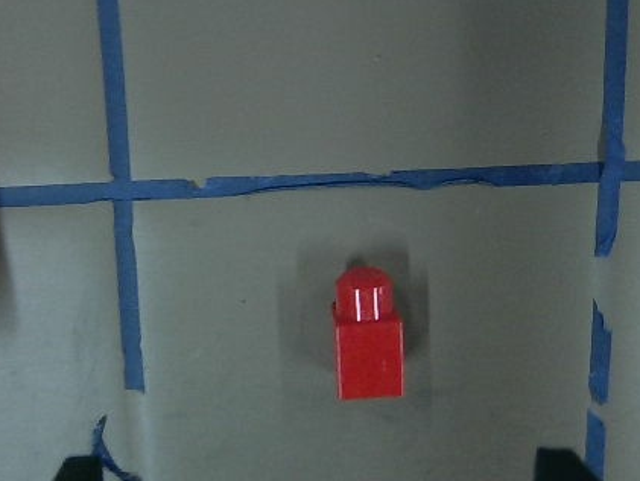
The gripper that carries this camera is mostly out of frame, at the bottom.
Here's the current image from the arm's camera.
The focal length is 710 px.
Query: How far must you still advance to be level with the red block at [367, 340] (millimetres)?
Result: Approximately 164 millimetres
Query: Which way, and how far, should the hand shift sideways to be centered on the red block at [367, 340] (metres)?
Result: 0.035 metres to the right
